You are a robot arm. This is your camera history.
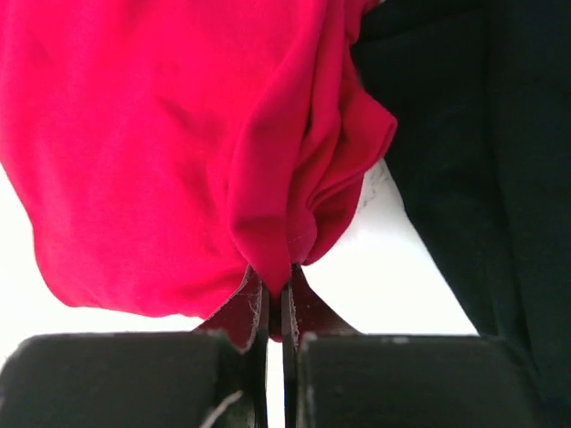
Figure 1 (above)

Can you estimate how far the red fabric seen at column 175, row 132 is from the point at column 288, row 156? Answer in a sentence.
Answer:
The direct distance between the point at column 288, row 156 and the red fabric seen at column 175, row 132 works out to 5.7 centimeters.
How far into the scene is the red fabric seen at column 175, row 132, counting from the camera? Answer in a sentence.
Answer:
The z-distance from the camera to the red fabric seen at column 175, row 132 is 15.0 centimeters.
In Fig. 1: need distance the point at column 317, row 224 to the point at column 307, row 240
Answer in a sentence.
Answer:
The vector from the point at column 317, row 224 to the point at column 307, row 240 has a length of 1.0 centimeters.
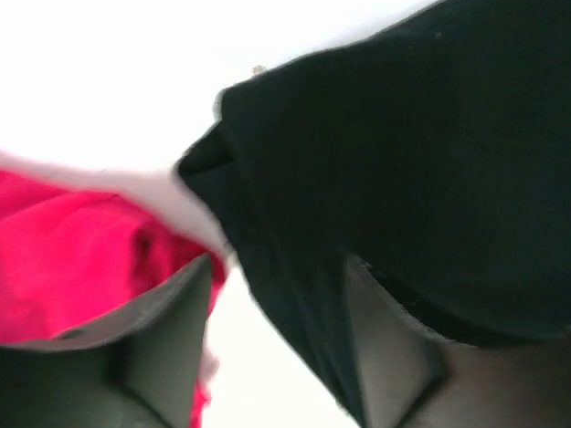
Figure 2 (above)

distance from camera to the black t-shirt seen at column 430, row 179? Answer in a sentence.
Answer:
Looking through the camera, the black t-shirt seen at column 430, row 179 is about 14.1 centimeters away.
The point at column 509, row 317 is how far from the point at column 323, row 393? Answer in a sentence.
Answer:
The actual distance between the point at column 323, row 393 and the point at column 509, row 317 is close to 11.0 centimeters.
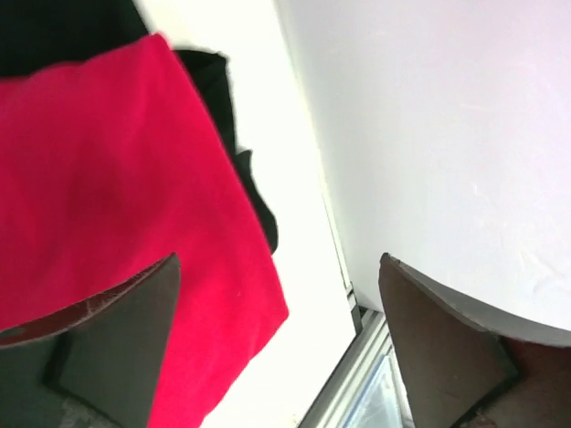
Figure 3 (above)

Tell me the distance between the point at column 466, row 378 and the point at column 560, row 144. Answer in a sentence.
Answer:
Going straight from the point at column 466, row 378 to the point at column 560, row 144 covers 29.0 centimeters.
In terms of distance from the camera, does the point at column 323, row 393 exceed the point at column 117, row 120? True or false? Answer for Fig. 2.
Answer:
true
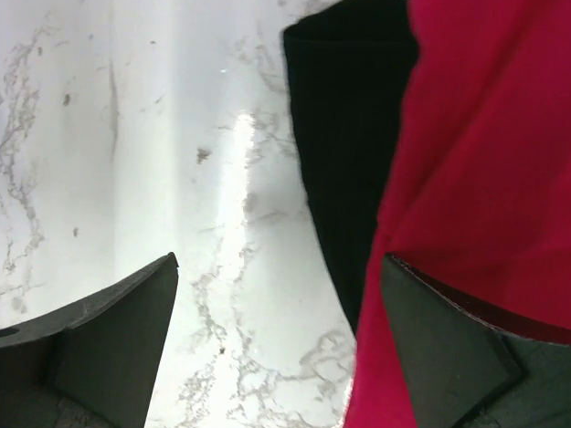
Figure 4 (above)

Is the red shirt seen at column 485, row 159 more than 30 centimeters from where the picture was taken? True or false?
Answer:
false
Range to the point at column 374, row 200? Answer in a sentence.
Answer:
The depth of the point at column 374, row 200 is 16.7 centimeters.
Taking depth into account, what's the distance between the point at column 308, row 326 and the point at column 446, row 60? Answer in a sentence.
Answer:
Taking depth into account, the point at column 308, row 326 and the point at column 446, row 60 are 14.5 centimeters apart.
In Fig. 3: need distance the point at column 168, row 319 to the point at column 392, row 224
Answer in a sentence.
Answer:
A string stretched from the point at column 168, row 319 to the point at column 392, row 224 would measure 34.6 centimeters.
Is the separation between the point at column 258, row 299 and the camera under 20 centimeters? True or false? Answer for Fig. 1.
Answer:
true
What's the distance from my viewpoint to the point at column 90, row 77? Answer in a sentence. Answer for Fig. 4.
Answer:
From the lens, the point at column 90, row 77 is about 18.7 centimeters away.
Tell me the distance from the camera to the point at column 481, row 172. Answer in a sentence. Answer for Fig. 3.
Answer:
The z-distance from the camera to the point at column 481, row 172 is 33.5 centimeters.
